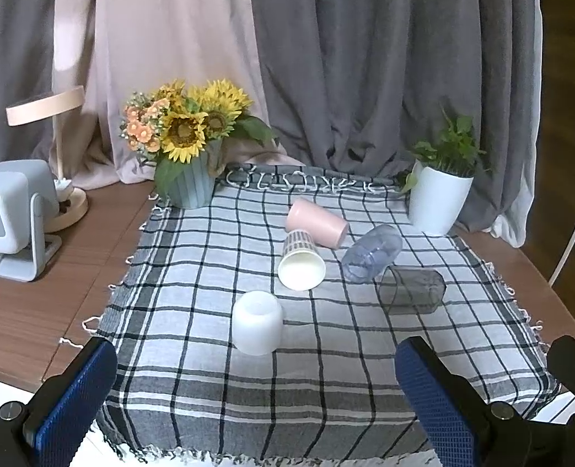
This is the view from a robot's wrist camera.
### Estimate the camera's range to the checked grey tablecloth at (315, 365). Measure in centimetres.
Roughly 40.4cm

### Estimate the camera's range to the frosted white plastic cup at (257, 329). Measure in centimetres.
Roughly 39.0cm

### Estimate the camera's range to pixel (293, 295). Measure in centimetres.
Roughly 51.3cm

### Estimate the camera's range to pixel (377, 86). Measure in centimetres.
Roughly 68.1cm

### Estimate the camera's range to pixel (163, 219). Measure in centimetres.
Roughly 66.2cm

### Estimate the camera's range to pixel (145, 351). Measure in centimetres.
Roughly 38.8cm

